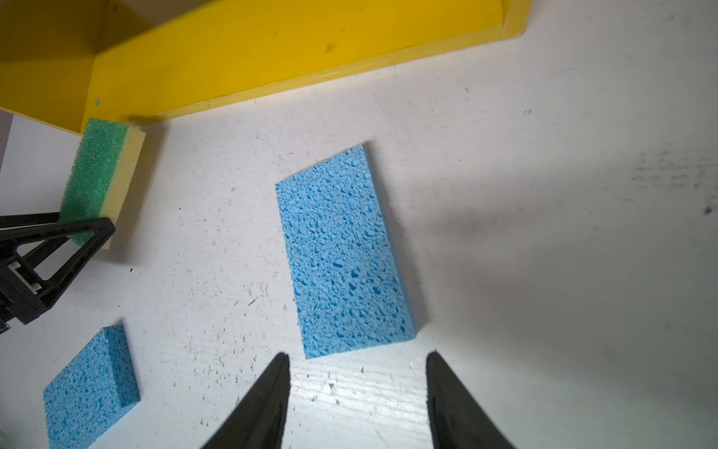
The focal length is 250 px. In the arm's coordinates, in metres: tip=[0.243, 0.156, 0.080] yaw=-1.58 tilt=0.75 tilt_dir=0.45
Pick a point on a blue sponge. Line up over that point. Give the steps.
Blue sponge: pixel (352, 309)
Going straight down, the gripper lands at: (393, 331)
Gap right in the image: about -0.026 m
Gap up in the image: about 0.011 m
Image right, in the arm's axes = (cos(yaw), sin(yaw)) = (cos(-1.58), sin(-1.58)) = (-0.009, -1.000)
Image up, in the arm's axes = (-sin(yaw), cos(yaw)) = (1.000, -0.009)
Move = gap right * image right + gap up * image up = -0.026 * (-0.009, -1.000) + 0.011 * (1.000, -0.009) = (0.011, 0.026) m
Goal = tip + move = (0.243, 0.156) + (0.011, 0.026) = (0.254, 0.182) m
Distance to move = sqrt(0.011^2 + 0.026^2) = 0.028 m
Lined up to begin with (within 0.02 m)? 0.028 >= 0.02, so no
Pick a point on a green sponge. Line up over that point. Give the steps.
Green sponge: pixel (110, 144)
Going straight down, the gripper lands at: (393, 331)
Gap right in the image: about -0.266 m
Gap up in the image: about 0.148 m
Image right, in the arm's axes = (cos(yaw), sin(yaw)) = (cos(-1.58), sin(-1.58)) = (-0.009, -1.000)
Image up, in the arm's axes = (-sin(yaw), cos(yaw)) = (1.000, -0.009)
Move = gap right * image right + gap up * image up = -0.266 * (-0.009, -1.000) + 0.148 * (1.000, -0.009) = (0.150, 0.265) m
Goal = tip + move = (0.243, 0.156) + (0.150, 0.265) = (0.393, 0.421) m
Distance to move = sqrt(0.150^2 + 0.265^2) = 0.305 m
Lined up to begin with (within 0.02 m)? 0.305 >= 0.02, so no
